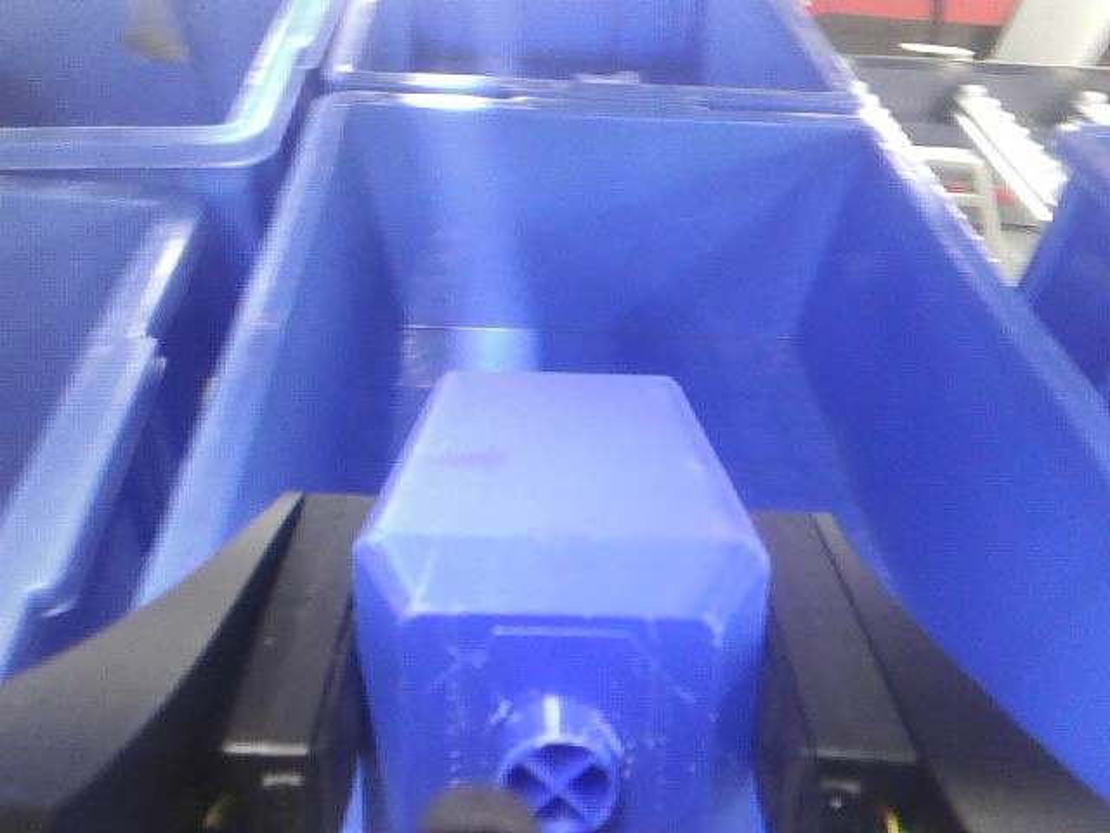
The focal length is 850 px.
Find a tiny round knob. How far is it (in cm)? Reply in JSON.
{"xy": [559, 774], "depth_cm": 8.2}
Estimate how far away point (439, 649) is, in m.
0.080
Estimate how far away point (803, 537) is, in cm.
10.5
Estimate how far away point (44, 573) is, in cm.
27.1
